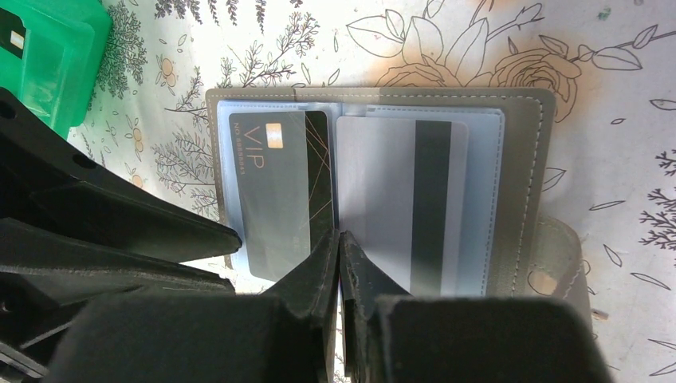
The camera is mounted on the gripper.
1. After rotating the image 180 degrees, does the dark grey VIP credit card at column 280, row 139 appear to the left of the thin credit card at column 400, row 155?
no
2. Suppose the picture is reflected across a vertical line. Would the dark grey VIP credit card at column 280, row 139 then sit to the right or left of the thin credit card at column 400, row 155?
right
